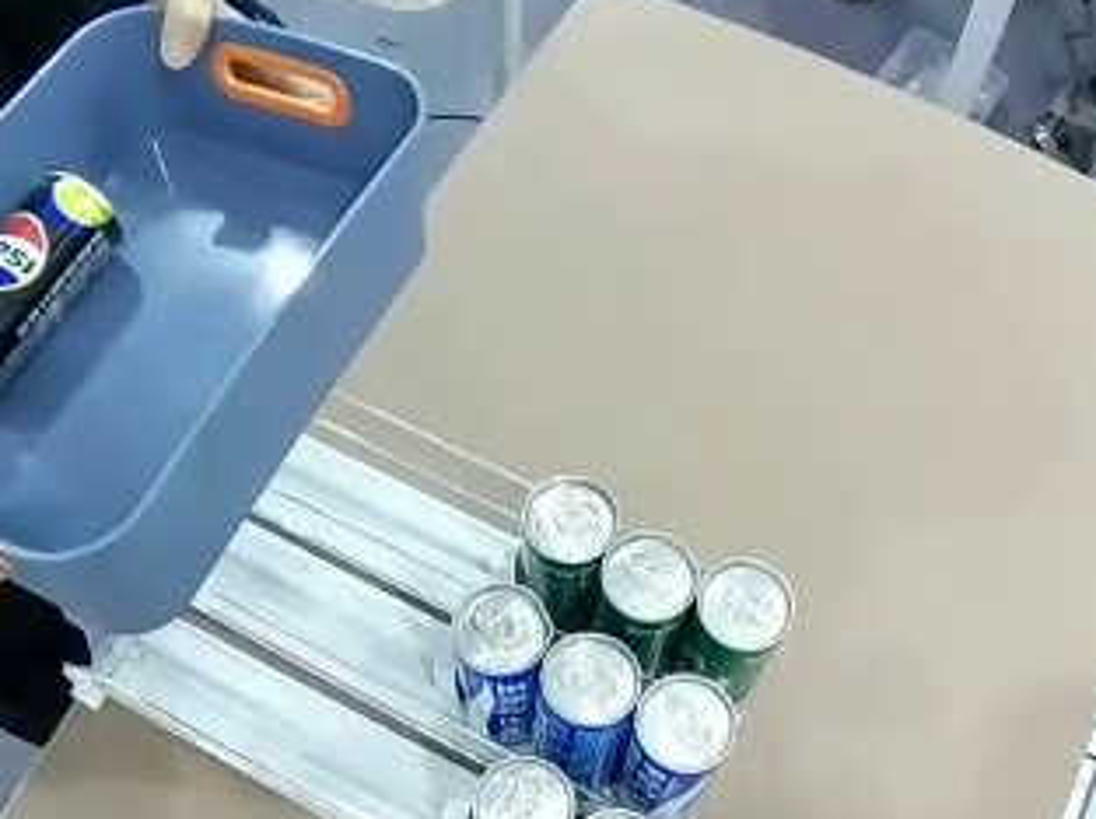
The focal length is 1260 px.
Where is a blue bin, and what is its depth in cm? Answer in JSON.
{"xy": [155, 348], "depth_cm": 58.5}
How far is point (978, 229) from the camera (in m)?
0.910
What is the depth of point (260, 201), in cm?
61.6
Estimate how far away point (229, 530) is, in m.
0.526
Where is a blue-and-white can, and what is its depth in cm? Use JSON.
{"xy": [684, 715], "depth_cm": 62.0}
